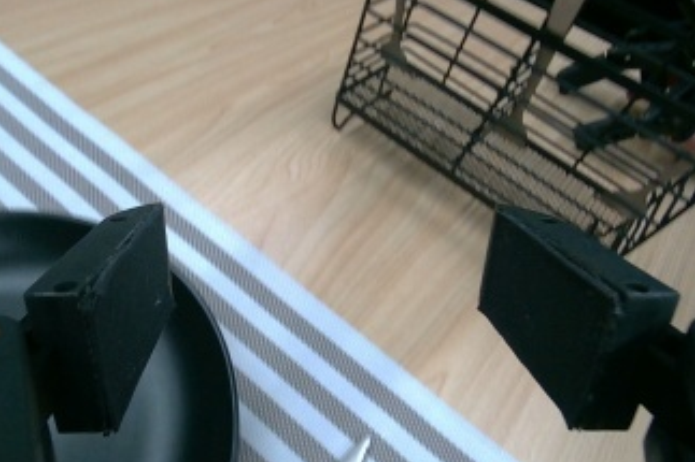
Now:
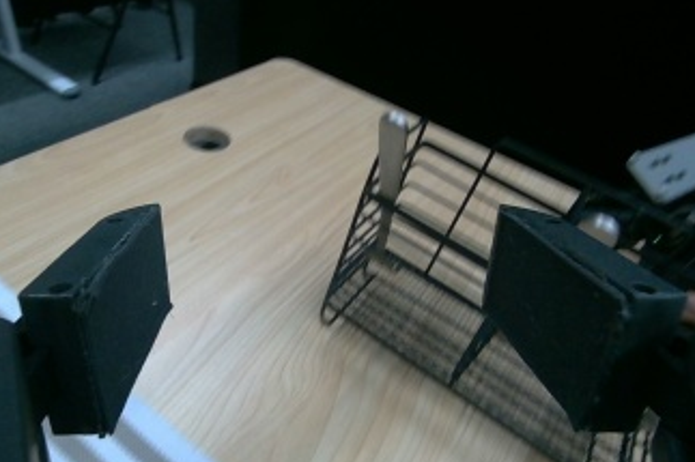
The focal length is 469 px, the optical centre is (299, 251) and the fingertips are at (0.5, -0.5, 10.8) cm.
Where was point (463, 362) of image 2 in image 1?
[463, 152]
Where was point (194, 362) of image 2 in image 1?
[208, 143]
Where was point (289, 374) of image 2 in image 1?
[296, 163]
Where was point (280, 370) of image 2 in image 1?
[289, 158]
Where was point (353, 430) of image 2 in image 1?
[353, 212]
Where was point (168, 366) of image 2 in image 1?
[182, 144]
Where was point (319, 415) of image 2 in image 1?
[321, 197]
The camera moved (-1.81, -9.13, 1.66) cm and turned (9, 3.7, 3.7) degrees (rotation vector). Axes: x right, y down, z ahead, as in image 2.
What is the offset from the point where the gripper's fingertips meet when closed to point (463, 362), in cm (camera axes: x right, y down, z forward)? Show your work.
In image 1: (463, 152)
Lens distortion: small
Without the rotation = (463, 152) rotated by (-9, -3.7, -3.7) degrees = (422, 219)
Parallax in y = 219 − 362 = -143 px
Pixels from centre = 219 − 251 = -32 px
Depth = (focal length × move down − pixels from centre × move ahead) / parallax = (469 × (-9.13) − (-32) × 1.66) / (-143) = (-4281.97 − (-53.12)) / (-143) = -4228.85 / (-143) = 29.6 cm
Right of the camera = (x − centre x) × depth / focal length = (463 − 299) × 29.6 / 469 = 10.4 cm
Down from the camera = (y − centre y) × depth / focal length = (362 − 251) × 29.6 / 469 = 7.0 cm
From the fingertips = (right, down, depth) − fingertips = (10.4, 7.0, 29.6) − (0.5, -0.5, 10.8) = (9.9, 7.5, 18.8) cm
Would closing now pinch that exact spot? no
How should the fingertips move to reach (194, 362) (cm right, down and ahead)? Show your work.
In image 1: (208, 143)
Lens distortion: small
Without the rotation = (208, 143) rotated by (-9, -3.7, -3.7) degrees = (174, 224)
Parallax in y = 224 − 362 = -138 px
Pixels from centre = 224 − 251 = -27 px
Depth = (focal length × move down − pixels from centre × move ahead) / parallax = (469 × (-9.13) − (-27) × 1.66) / (-138) = (-4281.97 − (-44.82)) / (-138) = -4237.15 / (-138) = 30.7 cm
Right of the camera = (x − centre x) × depth / focal length = (194 − 299) × 30.7 / 469 = -6.9 cm
Down from the camera = (y − centre y) × depth / focal length = (362 − 251) × 30.7 / 469 = 7.3 cm
From the fingertips = (right, down, depth) − fingertips = (-6.9, 7.3, 30.7) − (0.5, -0.5, 10.8) = (-7.4, 7.8, 19.9) cm
Would closing now pinch that exact spot? no
